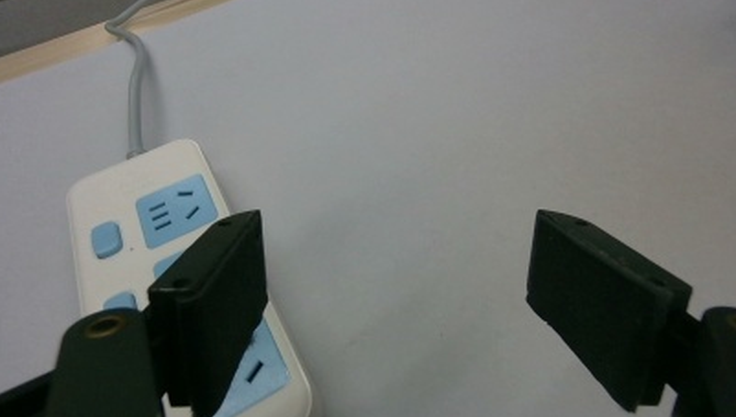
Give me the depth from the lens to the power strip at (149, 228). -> About 186 mm from the camera.
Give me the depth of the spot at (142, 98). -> About 295 mm from the camera.
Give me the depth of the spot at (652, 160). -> About 234 mm from the camera.
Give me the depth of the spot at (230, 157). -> About 253 mm from the camera.
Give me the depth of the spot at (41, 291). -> About 203 mm from the camera.
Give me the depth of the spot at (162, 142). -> About 265 mm from the camera.
